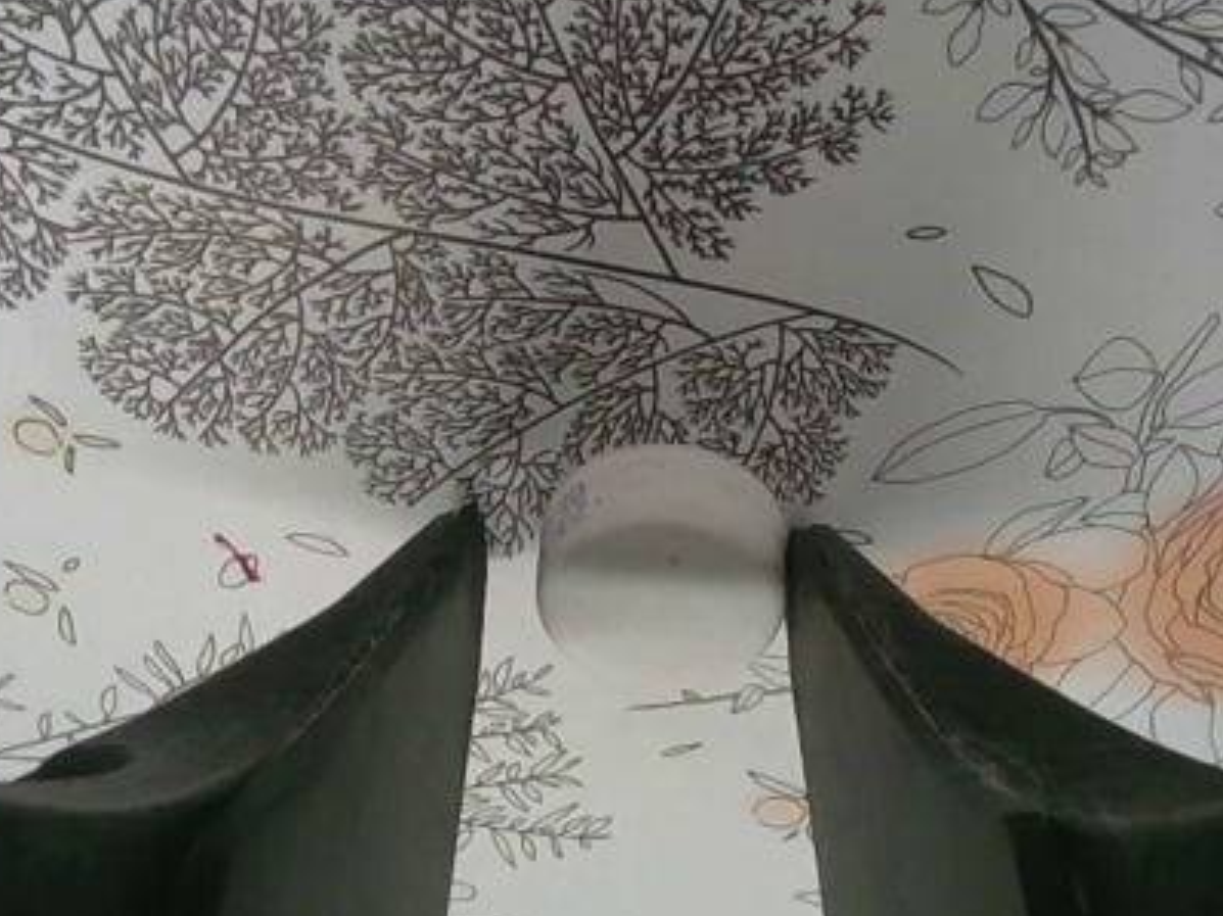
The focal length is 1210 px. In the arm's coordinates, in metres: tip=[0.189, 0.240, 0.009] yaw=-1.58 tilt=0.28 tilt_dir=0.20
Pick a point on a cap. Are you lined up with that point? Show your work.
Cap: pixel (660, 559)
Going straight down, the gripper lands at: (632, 545)
Gap right in the picture ≈ 0.004 m
Gap up in the picture ≈ 0.005 m
Picture right, in the arm's axes = (cos(yaw), sin(yaw)) = (cos(-1.58), sin(-1.58)) = (-0.009, -1.000)
Picture up, in the arm's axes = (-sin(yaw), cos(yaw)) = (1.000, -0.009)
Move = gap right × picture right + gap up × picture up = 0.004 × (-0.009, -1.000) + 0.005 × (1.000, -0.009) = (0.005, -0.004) m
Goal = tip + move = (0.189, 0.240) + (0.005, -0.004) = (0.194, 0.236) m
Distance to move = √(0.005² + (-0.004)²) = 0.006 m
Lined up (within 0.02 m)? 0.006 < 0.02, so yes
